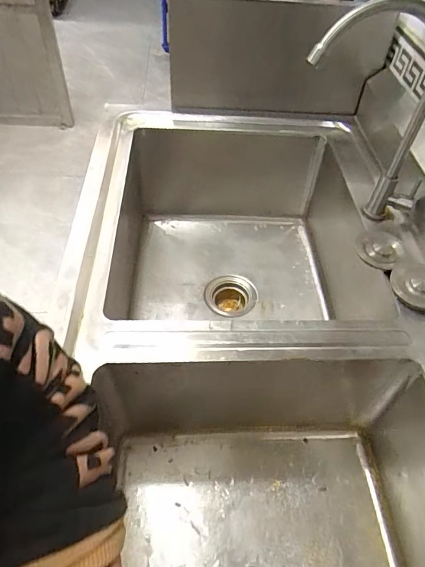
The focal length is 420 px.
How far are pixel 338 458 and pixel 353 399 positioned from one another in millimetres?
111

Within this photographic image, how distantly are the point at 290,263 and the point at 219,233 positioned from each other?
0.614ft

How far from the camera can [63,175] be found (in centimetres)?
194.6

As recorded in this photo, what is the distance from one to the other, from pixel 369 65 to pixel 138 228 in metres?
0.607

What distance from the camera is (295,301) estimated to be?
895 mm

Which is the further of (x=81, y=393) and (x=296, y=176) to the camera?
(x=296, y=176)

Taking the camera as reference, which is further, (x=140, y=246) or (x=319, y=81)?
(x=140, y=246)

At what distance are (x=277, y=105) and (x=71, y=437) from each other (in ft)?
2.780

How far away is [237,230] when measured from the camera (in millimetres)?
1024

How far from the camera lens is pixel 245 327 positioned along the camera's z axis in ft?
1.795

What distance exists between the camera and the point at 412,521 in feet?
1.823

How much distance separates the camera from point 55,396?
28.2 cm

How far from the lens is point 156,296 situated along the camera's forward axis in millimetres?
885

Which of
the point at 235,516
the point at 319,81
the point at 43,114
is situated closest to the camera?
the point at 235,516

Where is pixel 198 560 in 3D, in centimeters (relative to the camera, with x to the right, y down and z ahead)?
(-1.9, 38.8, 59.6)

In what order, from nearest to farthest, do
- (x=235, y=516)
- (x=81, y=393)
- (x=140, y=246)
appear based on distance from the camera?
(x=81, y=393)
(x=235, y=516)
(x=140, y=246)

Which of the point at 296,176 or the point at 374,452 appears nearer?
the point at 374,452

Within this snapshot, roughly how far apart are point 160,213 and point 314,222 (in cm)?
39.1

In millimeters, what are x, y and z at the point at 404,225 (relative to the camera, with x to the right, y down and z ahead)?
(340, -103, 721)

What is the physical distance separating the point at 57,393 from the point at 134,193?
81.1cm

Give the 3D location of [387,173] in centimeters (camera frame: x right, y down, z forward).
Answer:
(28.2, -17.7, 65.6)

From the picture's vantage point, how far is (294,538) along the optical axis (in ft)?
2.018

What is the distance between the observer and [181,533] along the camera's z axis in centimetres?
61.4
